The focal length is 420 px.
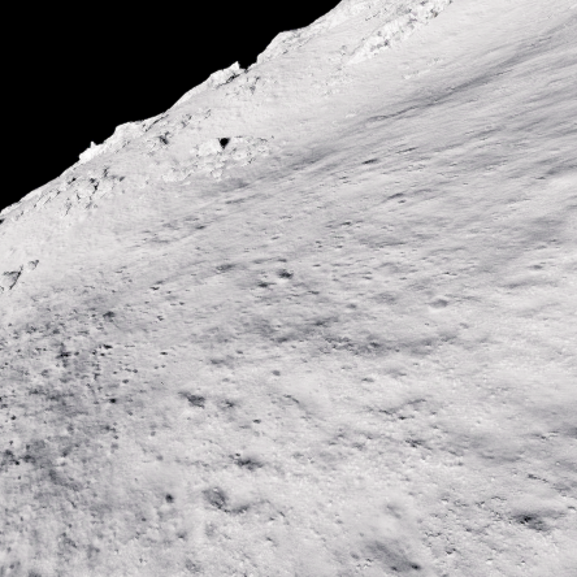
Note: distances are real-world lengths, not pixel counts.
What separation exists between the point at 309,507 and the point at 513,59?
31.9m

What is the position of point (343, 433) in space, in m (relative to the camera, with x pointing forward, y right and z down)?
(10.16, 1.25, 3.30)

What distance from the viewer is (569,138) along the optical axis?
15470 mm

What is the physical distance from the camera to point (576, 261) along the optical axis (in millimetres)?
11101

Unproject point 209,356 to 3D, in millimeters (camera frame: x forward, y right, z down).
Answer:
(14543, -2753, 2272)

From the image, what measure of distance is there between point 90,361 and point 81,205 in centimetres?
2803

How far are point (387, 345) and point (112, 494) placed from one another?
27.3ft

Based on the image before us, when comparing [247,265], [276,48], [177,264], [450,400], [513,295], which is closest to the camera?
[450,400]

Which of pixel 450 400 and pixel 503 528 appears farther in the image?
pixel 450 400

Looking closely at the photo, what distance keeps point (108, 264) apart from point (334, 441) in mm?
23973

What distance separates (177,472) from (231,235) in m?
13.9

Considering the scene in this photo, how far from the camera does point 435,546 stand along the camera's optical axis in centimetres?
769

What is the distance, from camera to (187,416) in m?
12.7

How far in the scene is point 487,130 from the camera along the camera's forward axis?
19181 millimetres

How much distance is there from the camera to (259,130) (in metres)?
39.3

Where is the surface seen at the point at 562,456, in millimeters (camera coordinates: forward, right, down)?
(7996, 4834, 2926)

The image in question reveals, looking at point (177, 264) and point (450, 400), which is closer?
point (450, 400)

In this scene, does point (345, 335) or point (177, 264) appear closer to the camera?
point (345, 335)

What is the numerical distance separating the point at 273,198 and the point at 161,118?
35.6 meters

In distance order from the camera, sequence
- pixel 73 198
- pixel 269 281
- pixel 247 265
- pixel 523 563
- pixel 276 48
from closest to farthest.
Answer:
pixel 523 563 → pixel 269 281 → pixel 247 265 → pixel 73 198 → pixel 276 48

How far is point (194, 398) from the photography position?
13189 mm

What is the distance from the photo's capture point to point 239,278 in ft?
59.5

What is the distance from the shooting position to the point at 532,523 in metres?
7.40
